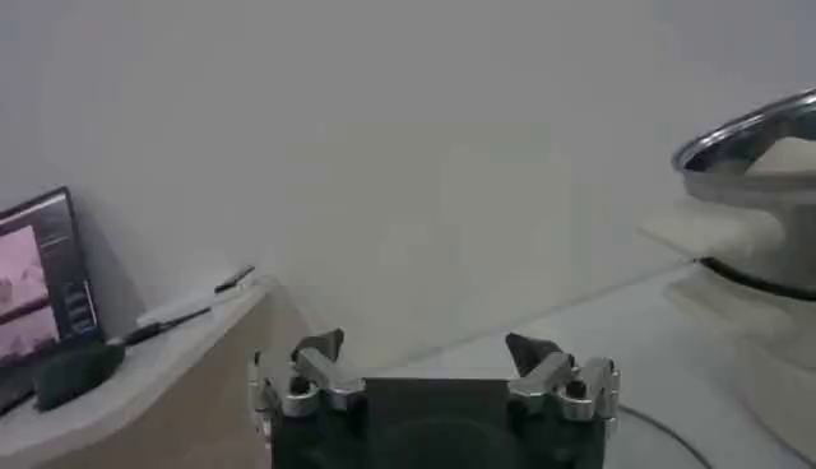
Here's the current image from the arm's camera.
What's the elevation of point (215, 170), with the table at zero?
About 38.1 centimetres.
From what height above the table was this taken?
About 30.9 centimetres.
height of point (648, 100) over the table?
About 24.3 centimetres.
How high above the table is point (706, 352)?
About 0.0 centimetres.
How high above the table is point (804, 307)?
About 14.4 centimetres.
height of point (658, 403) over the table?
About 0.0 centimetres.
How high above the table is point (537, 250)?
About 9.8 centimetres.
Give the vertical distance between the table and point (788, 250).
About 17.8 centimetres.
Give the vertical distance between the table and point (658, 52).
About 29.7 centimetres.
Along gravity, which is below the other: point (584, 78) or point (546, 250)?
Point (546, 250).
